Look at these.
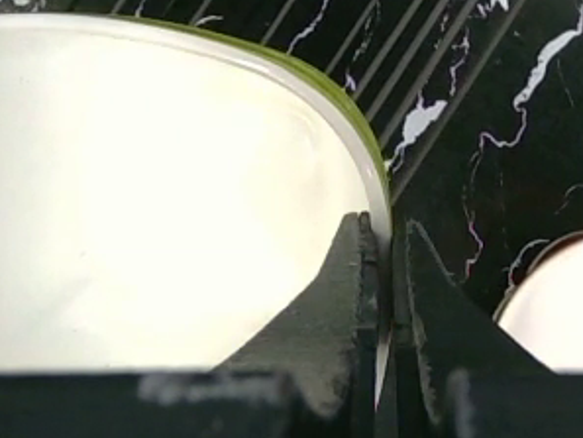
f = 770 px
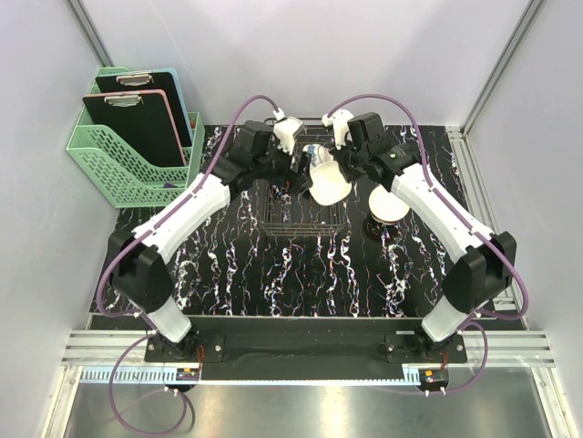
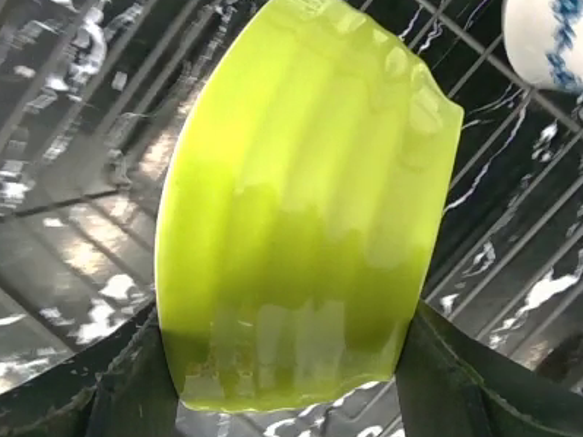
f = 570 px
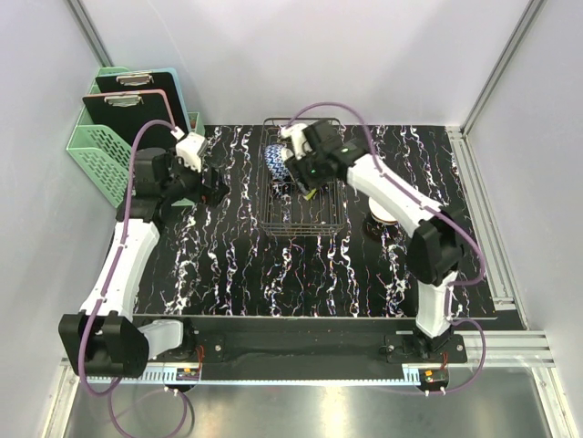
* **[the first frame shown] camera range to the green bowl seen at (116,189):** 17.4 cm
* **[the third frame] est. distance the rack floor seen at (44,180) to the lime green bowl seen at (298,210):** 28.9 cm
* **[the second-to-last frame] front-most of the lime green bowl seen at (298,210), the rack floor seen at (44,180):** the lime green bowl
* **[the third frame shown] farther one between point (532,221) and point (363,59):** point (532,221)
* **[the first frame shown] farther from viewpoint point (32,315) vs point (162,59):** point (32,315)
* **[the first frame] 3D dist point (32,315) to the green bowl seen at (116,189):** 3.6 cm
